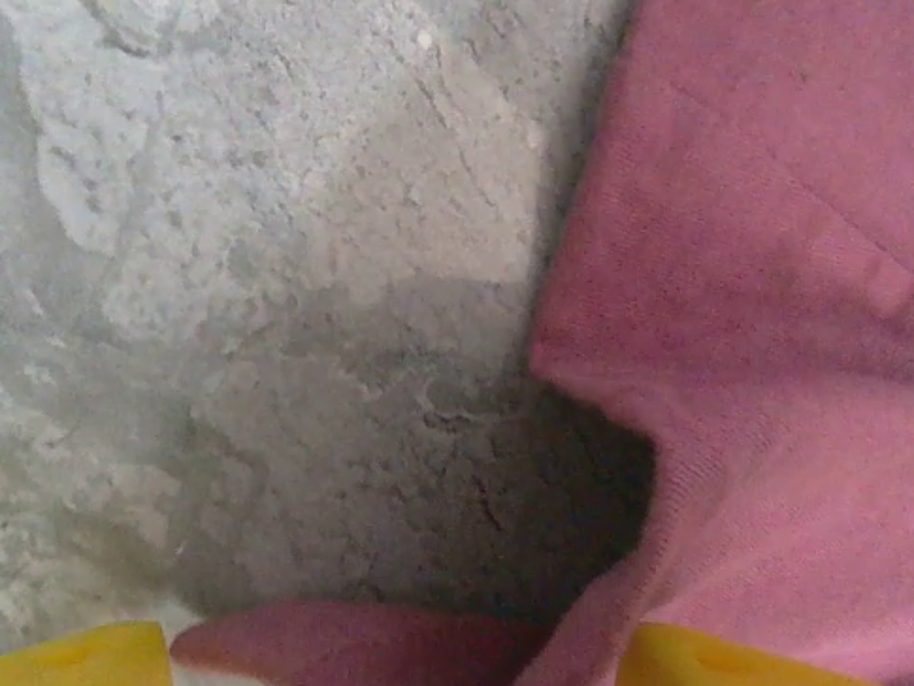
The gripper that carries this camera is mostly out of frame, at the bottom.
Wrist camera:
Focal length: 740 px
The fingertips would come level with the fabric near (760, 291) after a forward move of 3.7 centimeters.
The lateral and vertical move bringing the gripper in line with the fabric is 5.5 centimeters to the right and 3.7 centimeters up.
